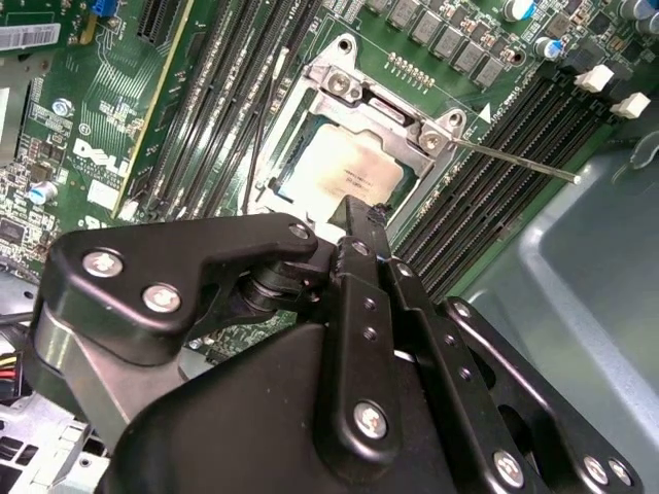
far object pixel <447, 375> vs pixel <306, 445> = pixel <447, 375>
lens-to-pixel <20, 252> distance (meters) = 0.21
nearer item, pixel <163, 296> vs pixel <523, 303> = pixel <163, 296>
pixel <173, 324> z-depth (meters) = 0.07
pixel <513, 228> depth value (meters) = 0.20
